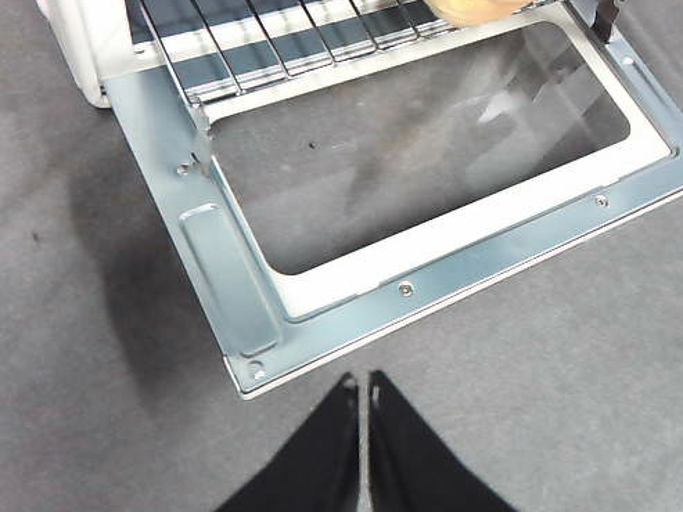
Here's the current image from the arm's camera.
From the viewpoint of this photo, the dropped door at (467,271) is 29.8 centimeters away.
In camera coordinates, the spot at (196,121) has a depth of 28.5 centimeters.
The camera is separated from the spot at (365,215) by 34.3 centimeters.
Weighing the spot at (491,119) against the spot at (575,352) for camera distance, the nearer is the spot at (575,352).
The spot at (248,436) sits 28.8 centimeters from the camera.
